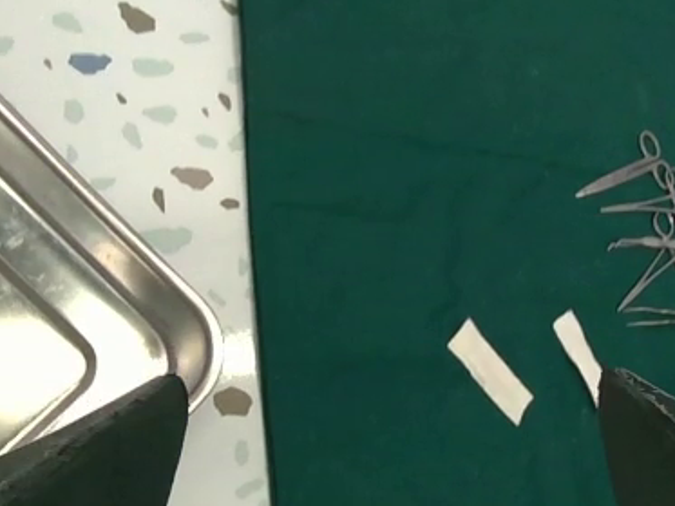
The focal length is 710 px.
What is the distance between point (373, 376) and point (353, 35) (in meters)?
0.216

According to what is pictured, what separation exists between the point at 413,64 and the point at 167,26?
0.532ft

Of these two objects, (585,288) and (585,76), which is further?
(585,76)

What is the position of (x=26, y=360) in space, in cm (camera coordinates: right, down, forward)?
(-12.6, 4.4, 30.6)

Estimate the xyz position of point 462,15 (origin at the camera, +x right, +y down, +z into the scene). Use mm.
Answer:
(92, -174, 509)

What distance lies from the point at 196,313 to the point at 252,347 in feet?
0.198

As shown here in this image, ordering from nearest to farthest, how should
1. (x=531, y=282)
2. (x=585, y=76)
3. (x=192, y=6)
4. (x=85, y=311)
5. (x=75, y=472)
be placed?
(x=75, y=472), (x=85, y=311), (x=192, y=6), (x=531, y=282), (x=585, y=76)

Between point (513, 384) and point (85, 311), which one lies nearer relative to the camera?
point (85, 311)

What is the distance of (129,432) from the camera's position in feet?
0.406

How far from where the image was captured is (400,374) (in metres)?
0.392

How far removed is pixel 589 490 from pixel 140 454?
0.385 m

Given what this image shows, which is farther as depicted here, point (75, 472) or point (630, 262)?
point (630, 262)

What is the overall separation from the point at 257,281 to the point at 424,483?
14.2cm

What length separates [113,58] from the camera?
0.367 meters

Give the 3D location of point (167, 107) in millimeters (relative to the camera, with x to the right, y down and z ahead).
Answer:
(-85, -74, 374)

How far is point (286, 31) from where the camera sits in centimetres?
42.4

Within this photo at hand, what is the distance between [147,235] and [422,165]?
0.180 metres

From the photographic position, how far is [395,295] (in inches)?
16.01

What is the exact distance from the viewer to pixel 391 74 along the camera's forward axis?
1.500 feet

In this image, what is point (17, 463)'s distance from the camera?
0.332 ft

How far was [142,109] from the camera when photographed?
367 mm

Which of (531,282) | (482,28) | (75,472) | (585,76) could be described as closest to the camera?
(75,472)

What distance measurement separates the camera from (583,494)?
0.434 m
